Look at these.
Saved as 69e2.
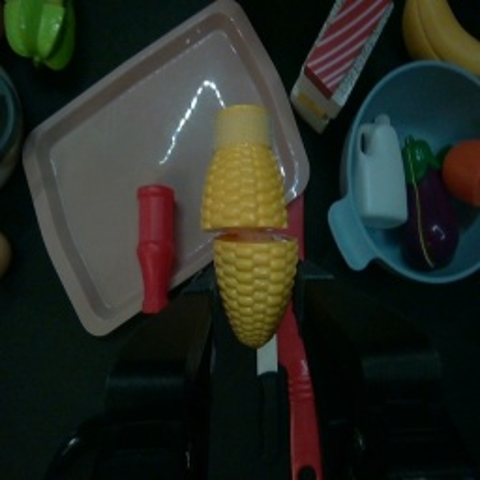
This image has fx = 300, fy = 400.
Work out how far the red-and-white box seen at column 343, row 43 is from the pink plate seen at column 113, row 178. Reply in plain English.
Roughly 21.7 centimeters in a straight line.
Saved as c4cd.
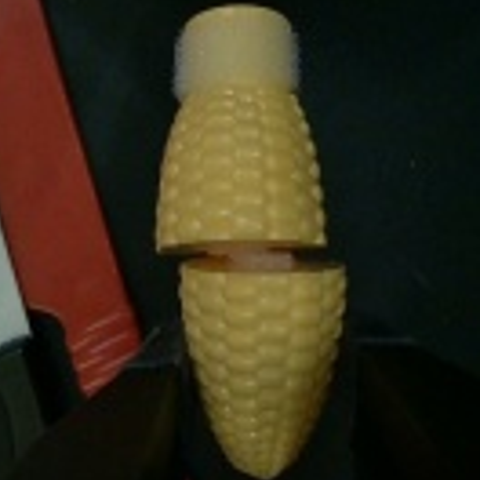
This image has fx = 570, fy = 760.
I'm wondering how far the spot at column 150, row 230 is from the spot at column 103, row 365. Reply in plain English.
Approximately 3.3 centimeters.
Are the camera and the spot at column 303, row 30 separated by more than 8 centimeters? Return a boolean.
true
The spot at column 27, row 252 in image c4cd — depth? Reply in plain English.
That's 16.3 centimeters.
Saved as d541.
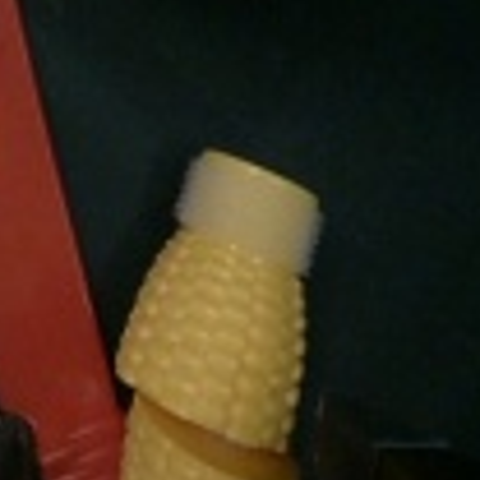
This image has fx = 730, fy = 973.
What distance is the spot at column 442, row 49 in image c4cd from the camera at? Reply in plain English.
Close to 18.1 centimeters.
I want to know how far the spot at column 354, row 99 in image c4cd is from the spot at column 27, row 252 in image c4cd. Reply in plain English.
Around 10.4 centimeters, point to point.
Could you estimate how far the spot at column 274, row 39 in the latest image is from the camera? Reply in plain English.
It's about 17.1 centimeters away.
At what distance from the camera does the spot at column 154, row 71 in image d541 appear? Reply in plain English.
Depth: 16.4 centimeters.
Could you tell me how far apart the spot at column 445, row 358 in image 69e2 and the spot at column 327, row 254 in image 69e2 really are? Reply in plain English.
About 12.0 centimeters, straight-line.
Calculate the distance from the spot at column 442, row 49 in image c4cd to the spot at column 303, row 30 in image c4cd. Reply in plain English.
Just about 4.5 centimeters.
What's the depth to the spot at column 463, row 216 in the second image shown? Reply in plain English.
It's roughly 18.6 centimeters from the lens.
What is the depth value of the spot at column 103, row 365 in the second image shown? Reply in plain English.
Maybe 16.9 centimeters.
